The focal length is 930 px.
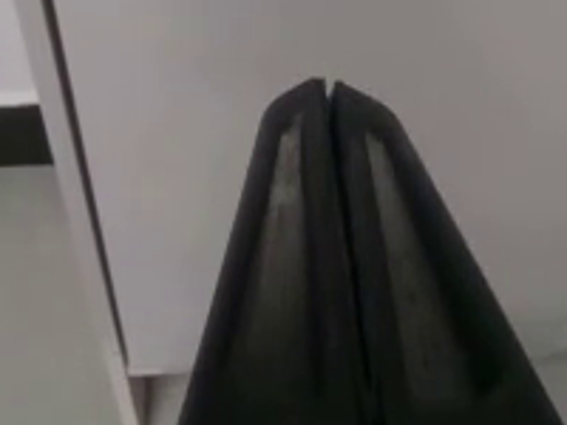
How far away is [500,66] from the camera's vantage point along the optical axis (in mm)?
352

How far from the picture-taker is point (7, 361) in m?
0.684

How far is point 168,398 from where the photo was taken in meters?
0.650

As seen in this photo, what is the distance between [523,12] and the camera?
329 millimetres

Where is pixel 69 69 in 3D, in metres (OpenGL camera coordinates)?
(-0.079, 0.053, -0.331)

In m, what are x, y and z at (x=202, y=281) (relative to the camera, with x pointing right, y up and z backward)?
(-0.041, -0.034, -0.457)

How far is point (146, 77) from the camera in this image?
0.337 meters

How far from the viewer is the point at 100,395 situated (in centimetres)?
67.7

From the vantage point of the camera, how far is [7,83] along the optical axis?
69.4 centimetres

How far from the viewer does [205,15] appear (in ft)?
1.035

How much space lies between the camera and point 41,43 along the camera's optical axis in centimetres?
31.6
